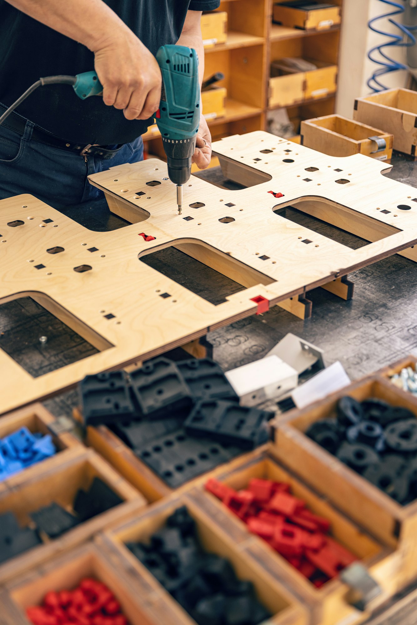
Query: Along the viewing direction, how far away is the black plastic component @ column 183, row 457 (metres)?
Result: approximately 1.187 metres
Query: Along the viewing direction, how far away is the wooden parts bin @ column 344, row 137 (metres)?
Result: approximately 2.185 metres
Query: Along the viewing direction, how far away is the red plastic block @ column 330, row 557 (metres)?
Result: approximately 1.082 metres
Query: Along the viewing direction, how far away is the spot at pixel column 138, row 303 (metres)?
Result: approximately 1.499 metres
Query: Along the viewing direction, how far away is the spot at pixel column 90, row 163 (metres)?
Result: approximately 1.969 metres
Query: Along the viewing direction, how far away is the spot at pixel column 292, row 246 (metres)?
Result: approximately 1.669 metres
